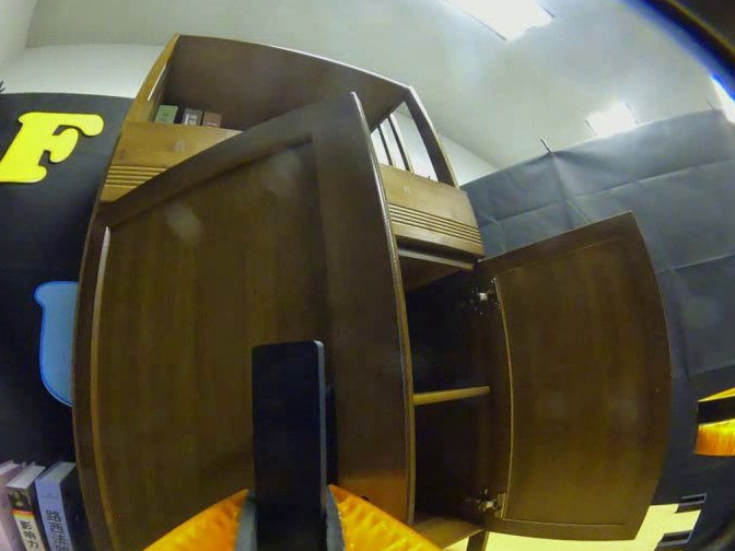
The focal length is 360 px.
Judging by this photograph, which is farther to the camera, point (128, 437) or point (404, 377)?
point (128, 437)

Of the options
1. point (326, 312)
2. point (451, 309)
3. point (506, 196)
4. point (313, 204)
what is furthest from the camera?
point (506, 196)

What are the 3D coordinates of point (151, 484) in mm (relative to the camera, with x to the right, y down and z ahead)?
(-148, 170, 172)

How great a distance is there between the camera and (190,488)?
160 mm

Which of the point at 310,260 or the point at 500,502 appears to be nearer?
the point at 310,260

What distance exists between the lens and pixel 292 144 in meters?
0.206

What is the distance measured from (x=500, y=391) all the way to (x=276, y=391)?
0.489 metres

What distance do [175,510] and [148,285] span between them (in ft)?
0.626

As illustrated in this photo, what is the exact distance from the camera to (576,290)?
1.466 feet

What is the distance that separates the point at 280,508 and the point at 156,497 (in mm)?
156

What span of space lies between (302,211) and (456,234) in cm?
42.4

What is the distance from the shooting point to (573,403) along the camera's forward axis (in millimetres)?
414

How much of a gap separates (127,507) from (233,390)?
0.593 feet

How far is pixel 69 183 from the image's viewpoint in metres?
0.598

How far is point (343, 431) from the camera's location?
14.7cm

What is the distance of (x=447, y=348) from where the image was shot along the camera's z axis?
2.048 feet

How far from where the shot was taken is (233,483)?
15.2cm

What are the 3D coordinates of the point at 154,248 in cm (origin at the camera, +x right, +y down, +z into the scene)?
(-16.1, -2.9, 23.3)

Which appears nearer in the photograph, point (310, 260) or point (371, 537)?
point (371, 537)

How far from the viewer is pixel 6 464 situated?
8.64 inches

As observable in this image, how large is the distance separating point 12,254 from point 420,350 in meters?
0.914

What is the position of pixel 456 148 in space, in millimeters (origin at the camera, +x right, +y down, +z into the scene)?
(648, -987, 2217)

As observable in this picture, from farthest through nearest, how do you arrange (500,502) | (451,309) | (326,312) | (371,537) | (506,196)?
1. (506,196)
2. (451,309)
3. (500,502)
4. (326,312)
5. (371,537)
